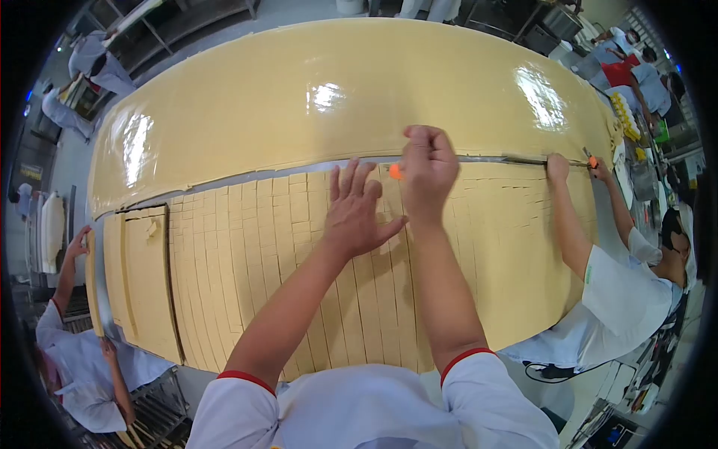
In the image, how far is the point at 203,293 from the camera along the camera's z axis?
1.474 ft

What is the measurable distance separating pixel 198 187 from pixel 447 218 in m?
0.613

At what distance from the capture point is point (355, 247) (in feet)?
1.260

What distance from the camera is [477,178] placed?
496mm

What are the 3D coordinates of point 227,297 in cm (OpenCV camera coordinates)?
(-30.5, 16.3, 45.0)

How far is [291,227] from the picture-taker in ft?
1.530

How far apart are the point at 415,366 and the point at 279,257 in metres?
0.393

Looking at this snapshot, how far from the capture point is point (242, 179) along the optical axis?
1.581 ft

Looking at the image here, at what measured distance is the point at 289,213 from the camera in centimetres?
47.0

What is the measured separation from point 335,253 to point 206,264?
345 mm

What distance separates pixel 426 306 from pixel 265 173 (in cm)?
42.9

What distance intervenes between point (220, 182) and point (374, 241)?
0.397 m

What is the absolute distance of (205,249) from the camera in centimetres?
46.1

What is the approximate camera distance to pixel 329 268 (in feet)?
1.177

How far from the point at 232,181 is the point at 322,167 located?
0.222m

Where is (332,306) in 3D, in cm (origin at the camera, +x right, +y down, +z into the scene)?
(-5.7, 16.4, 45.5)

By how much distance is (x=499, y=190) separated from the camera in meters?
0.491

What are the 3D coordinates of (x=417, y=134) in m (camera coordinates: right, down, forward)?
(0.071, -0.115, 0.268)
